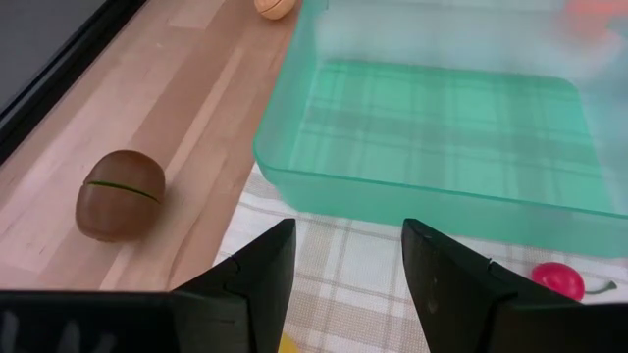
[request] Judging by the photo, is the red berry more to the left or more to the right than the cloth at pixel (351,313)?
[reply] right
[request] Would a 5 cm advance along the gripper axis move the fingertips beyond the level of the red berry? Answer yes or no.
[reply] no
